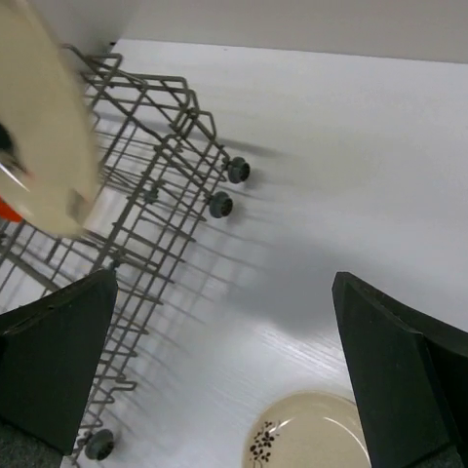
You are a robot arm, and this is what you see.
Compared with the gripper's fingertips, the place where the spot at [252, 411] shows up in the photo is lower.
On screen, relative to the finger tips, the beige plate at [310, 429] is lower.
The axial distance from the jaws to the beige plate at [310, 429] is 0.013 m.
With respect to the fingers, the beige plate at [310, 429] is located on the right.
